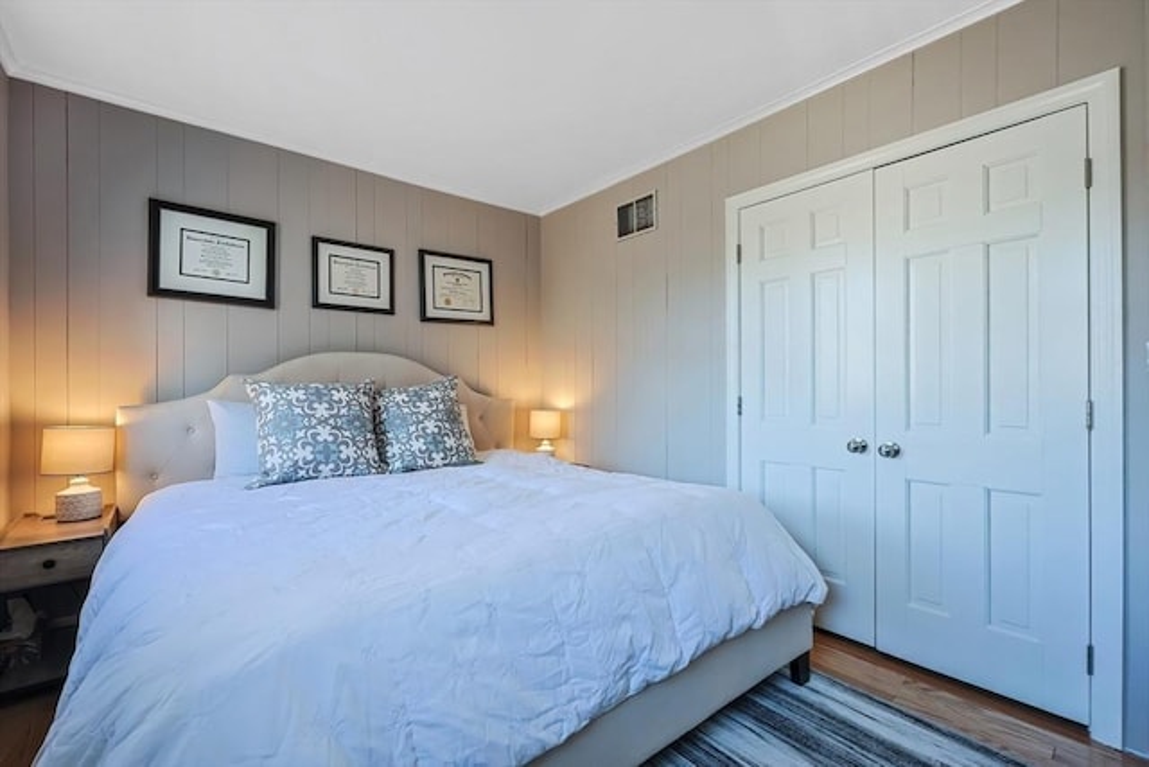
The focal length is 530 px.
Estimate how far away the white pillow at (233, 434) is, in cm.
248.6
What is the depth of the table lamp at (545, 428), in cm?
375.8
